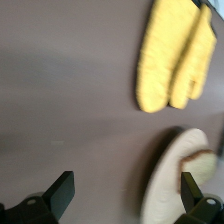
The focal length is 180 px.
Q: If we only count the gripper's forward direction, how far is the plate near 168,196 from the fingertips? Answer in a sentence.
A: Along where the gripper points, the separation between its tips and the plate near 168,196 is 314 mm.
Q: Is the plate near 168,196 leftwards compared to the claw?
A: no
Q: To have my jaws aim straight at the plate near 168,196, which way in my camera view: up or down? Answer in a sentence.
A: For the jaws to point directly at the plate near 168,196, the camera frame direction is down.
